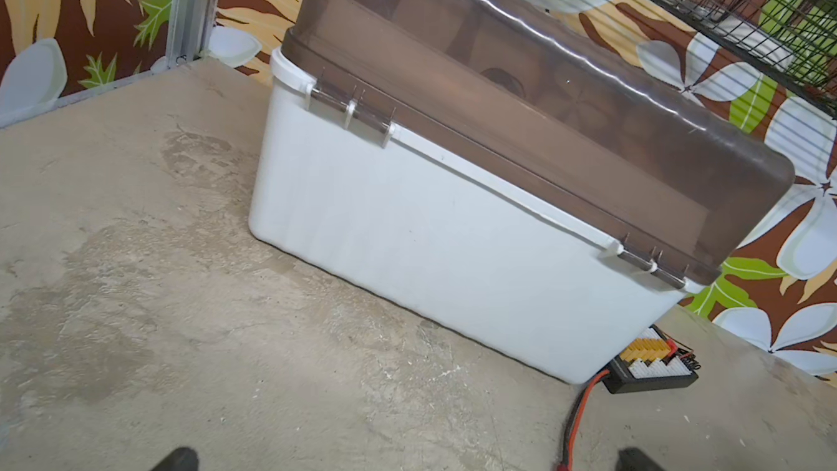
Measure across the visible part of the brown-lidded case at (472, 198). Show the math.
Actual size: about 21.0 cm
Edge pixels: (408, 308), (572, 31)
Apparent size = sqrt((572 - 408)^2 + (308 - 31)^2) = 322 px
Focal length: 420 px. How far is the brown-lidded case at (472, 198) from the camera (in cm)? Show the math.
Distance = focal length * actual size / apparent size = 420 * 21.0 / 322 = 27.4 cm
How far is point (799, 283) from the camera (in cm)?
61.8
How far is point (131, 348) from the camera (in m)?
0.228
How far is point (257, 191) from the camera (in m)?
0.304
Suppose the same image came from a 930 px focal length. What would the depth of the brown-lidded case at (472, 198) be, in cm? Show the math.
Distance = focal length * actual size / apparent size = 930 * 21.0 / 322 = 60.7 cm
